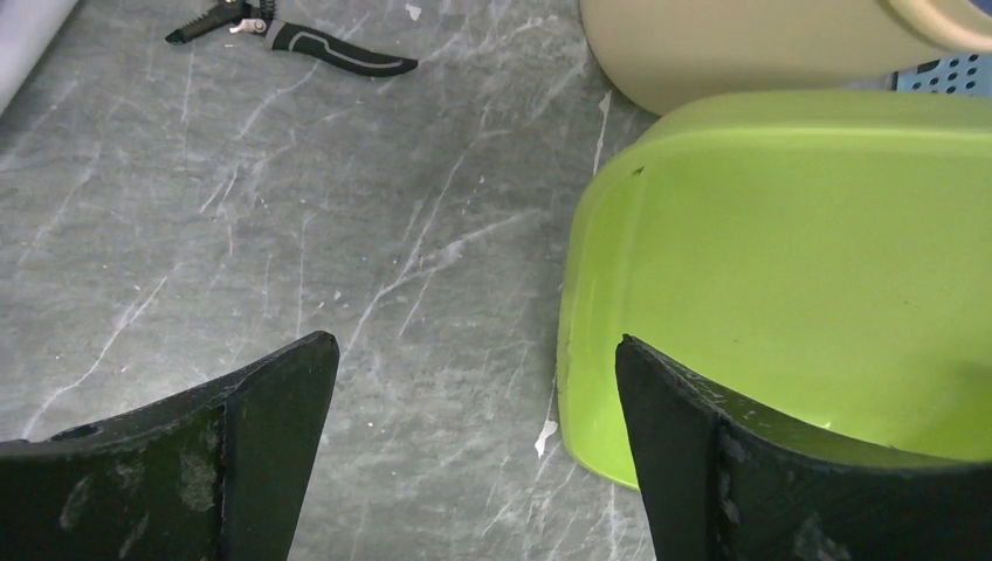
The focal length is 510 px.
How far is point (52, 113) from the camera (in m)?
0.306
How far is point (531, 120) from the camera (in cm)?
42.0
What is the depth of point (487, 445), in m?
0.421
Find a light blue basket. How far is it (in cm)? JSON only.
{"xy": [956, 75], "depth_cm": 53.0}
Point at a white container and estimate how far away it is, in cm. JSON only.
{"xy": [683, 49], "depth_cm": 35.1}
